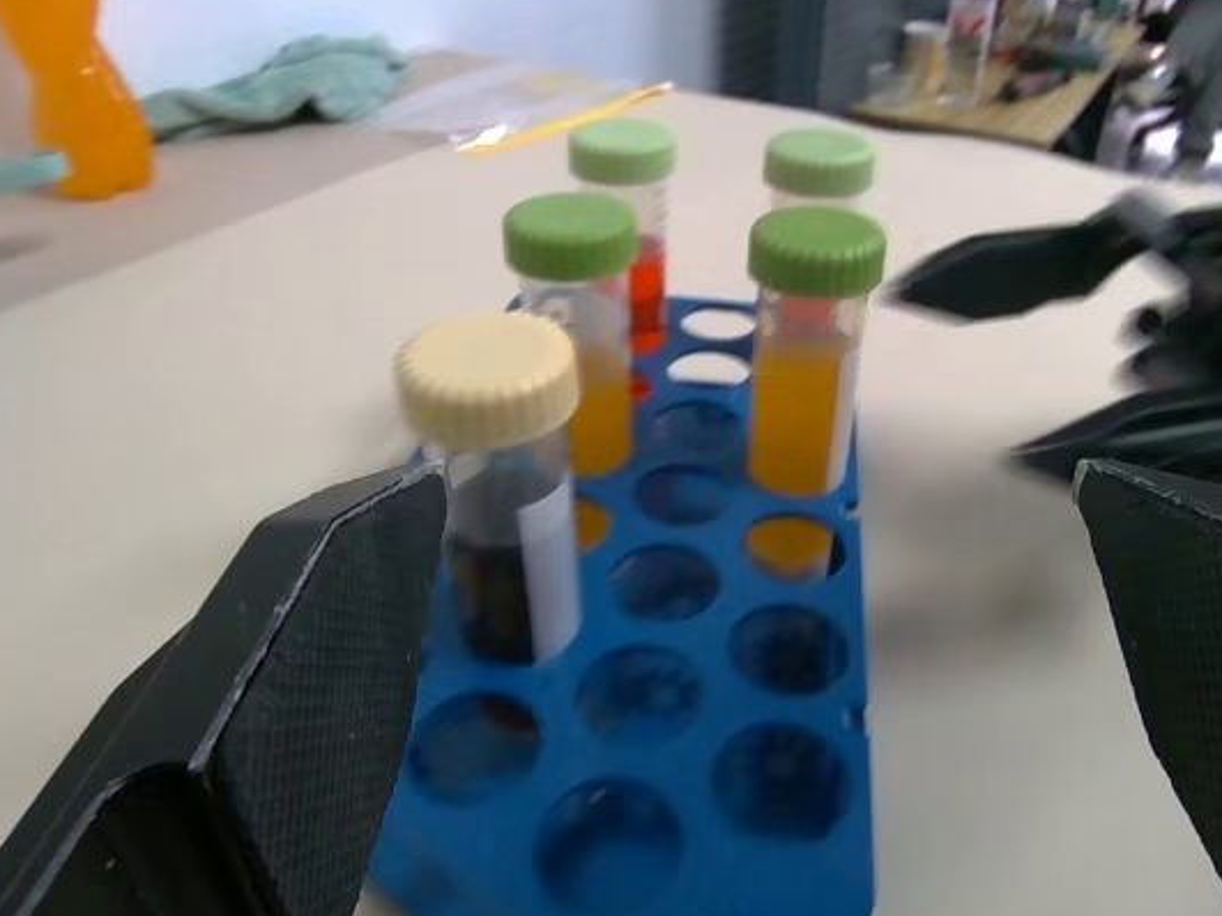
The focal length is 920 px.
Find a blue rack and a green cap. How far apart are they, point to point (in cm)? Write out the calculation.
Blue rack: pixel (645, 795), depth ≈ 17.8 cm
Green cap: pixel (808, 249), depth ≈ 21.5 cm
Difference across the image ≈ 12.0 cm
Depth difference = 21.5 - 17.8 = 3.7 cm
Straight-line distance = √(difference across the image² + depth difference²) = √(12.0² + 3.7²) = 12.6 cm
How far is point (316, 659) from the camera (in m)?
0.068
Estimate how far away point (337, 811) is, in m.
0.070
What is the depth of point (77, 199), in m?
0.550
